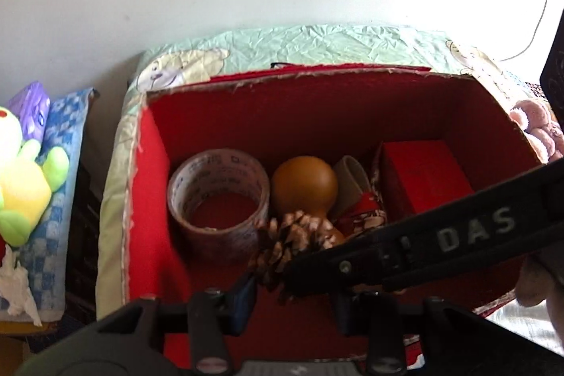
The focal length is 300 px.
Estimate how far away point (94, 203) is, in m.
0.522
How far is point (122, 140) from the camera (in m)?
0.331
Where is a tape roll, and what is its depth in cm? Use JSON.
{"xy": [213, 172], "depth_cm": 26.6}
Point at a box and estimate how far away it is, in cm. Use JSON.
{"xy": [326, 113], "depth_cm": 24.3}
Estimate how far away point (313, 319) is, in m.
0.236
